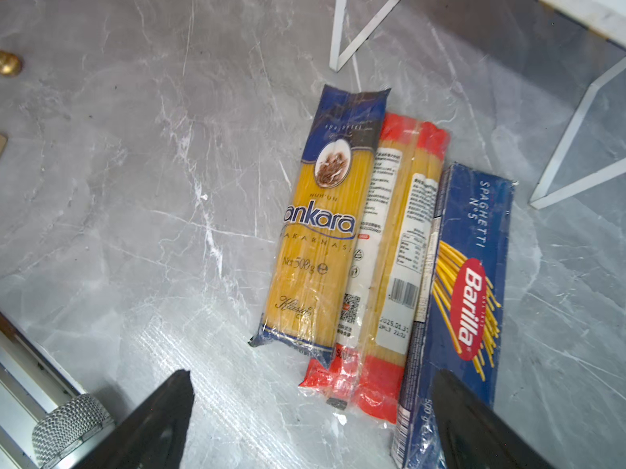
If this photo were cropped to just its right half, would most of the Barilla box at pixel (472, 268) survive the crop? yes
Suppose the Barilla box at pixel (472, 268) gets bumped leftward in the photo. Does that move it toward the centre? yes
